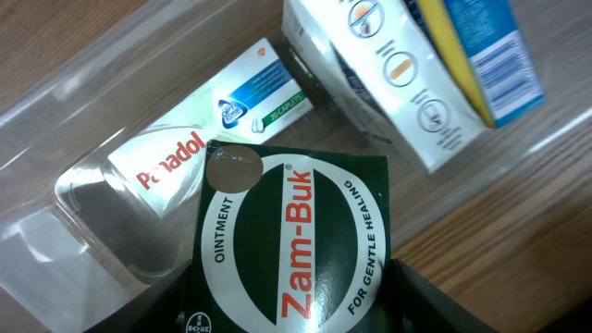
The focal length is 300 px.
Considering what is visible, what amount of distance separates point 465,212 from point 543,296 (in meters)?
0.119

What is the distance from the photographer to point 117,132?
0.210 m

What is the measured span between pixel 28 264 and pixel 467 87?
24.9 centimetres

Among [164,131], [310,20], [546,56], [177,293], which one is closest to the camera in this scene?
[177,293]

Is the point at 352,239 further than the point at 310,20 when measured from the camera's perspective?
No

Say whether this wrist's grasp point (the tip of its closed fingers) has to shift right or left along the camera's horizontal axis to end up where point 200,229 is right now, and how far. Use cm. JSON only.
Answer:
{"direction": "left", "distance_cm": 2.6}

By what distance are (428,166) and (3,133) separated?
275 millimetres

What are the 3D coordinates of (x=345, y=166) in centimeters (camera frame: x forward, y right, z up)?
(9.7, 1.5, 0.0)

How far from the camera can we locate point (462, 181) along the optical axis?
0.238 metres

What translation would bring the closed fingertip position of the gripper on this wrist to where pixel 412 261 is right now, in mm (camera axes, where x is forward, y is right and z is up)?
(156, 97, -45)

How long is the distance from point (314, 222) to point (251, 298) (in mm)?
27

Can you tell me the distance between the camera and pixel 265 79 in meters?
0.180

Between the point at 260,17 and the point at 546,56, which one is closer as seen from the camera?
the point at 260,17

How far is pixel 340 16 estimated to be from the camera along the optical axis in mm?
128

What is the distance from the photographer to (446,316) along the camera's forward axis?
2.36 inches

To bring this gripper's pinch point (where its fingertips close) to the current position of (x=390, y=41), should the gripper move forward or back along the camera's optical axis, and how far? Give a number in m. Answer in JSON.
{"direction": "forward", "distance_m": 0.035}

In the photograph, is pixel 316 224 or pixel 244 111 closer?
pixel 316 224

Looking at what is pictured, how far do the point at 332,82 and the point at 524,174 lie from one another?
0.186 m

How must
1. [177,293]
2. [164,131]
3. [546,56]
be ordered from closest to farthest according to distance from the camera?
[177,293], [164,131], [546,56]

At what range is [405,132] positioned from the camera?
0.140m

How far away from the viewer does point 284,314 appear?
0.254ft

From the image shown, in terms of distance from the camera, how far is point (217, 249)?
3.25 inches

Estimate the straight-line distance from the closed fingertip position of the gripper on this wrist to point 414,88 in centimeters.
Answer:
9.7

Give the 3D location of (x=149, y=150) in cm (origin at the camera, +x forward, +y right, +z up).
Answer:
(18.5, -9.2, 1.0)

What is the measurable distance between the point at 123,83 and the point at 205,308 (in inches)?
7.20

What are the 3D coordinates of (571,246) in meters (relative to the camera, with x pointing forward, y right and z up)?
(0.260, 0.239, -0.069)

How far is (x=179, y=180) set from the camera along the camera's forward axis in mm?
190
